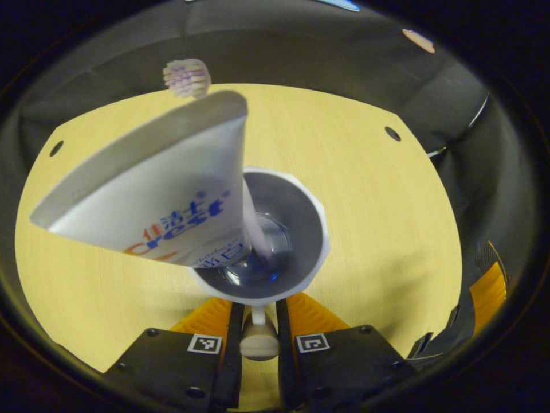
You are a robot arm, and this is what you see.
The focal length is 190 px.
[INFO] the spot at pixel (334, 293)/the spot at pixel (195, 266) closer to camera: The spot at pixel (195, 266)
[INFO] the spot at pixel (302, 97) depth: 34.4 centimetres
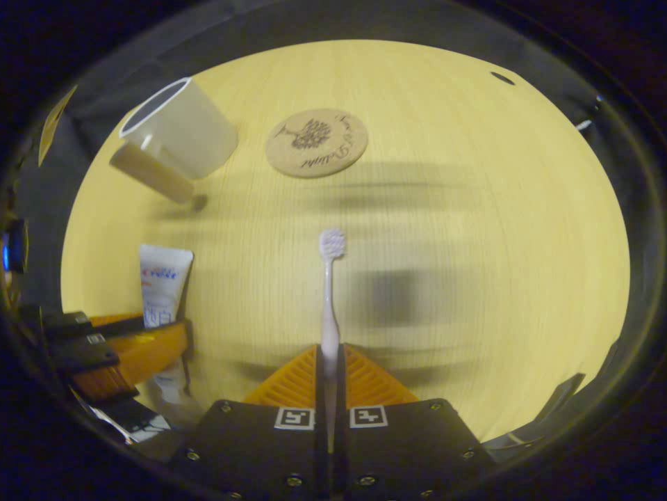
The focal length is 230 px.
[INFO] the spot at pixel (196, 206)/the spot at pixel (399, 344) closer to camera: The spot at pixel (399, 344)
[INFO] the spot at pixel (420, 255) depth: 14.4 centimetres
